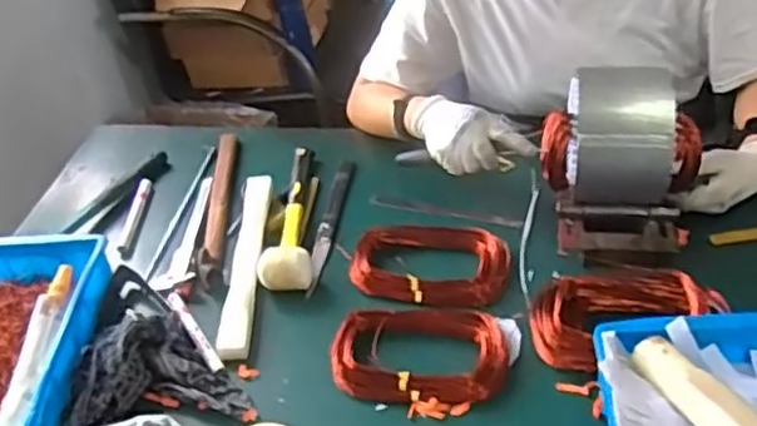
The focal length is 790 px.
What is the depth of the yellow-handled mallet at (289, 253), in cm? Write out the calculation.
Edges: (296, 148), (295, 291)
Physical size ≈ 18.8 cm
Size in the image = sqrt((296 - 295)^2 + (291 - 148)^2) = 143 px
Distance from the camera = focal length * physical size / size in the image = 790 * 18.8 / 143 = 103.9 cm
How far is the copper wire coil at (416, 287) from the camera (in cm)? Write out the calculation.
Edges: (349, 264), (510, 270)
Physical size ≈ 19.3 cm
Size in the image = sqrt((510 - 349)^2 + (270 - 264)^2) = 161 px
Distance from the camera = focal length * physical size / size in the image = 790 * 19.3 / 161 = 94.7 cm
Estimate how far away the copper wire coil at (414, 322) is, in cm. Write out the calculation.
Edges: (329, 357), (508, 357)
Physical size ≈ 19.0 cm
Size in the image = 508 - 329 = 179 px
Distance from the camera = focal length * physical size / size in the image = 790 * 19.0 / 179 = 83.9 cm
